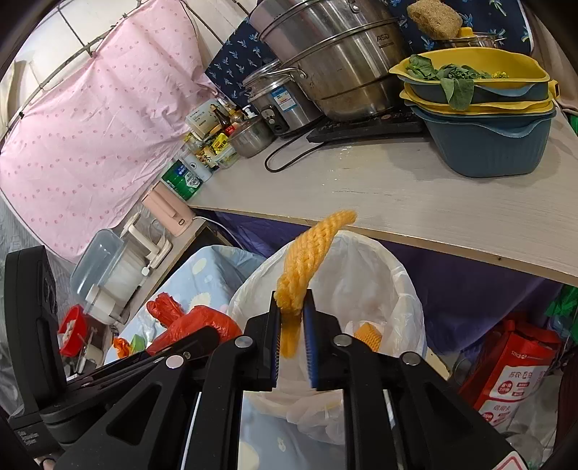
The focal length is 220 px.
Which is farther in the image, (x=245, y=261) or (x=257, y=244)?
(x=257, y=244)

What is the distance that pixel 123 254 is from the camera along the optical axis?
2.446 feet

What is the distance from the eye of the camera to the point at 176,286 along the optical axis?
0.53 meters

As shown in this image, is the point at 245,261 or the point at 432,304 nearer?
the point at 432,304

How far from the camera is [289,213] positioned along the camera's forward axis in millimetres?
388

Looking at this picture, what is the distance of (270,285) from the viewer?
14.22 inches

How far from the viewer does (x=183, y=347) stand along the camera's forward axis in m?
0.12

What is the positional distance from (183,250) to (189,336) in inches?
29.16

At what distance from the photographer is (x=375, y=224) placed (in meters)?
0.26

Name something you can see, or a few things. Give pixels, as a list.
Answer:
- orange foam net (307,260)
- white-lined bin (390,289)

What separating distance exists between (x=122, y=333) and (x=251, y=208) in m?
0.65

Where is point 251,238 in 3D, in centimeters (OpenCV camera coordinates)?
(-17.6, -2.3, 99.6)

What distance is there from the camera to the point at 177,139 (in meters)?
1.02

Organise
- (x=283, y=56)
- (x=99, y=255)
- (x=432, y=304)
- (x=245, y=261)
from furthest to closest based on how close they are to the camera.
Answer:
1. (x=99, y=255)
2. (x=245, y=261)
3. (x=432, y=304)
4. (x=283, y=56)

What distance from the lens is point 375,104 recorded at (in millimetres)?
340

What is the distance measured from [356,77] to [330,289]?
38.8 centimetres

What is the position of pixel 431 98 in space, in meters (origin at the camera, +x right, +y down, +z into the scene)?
(0.144, -0.148, 0.159)

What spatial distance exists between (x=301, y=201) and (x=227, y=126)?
0.88 meters
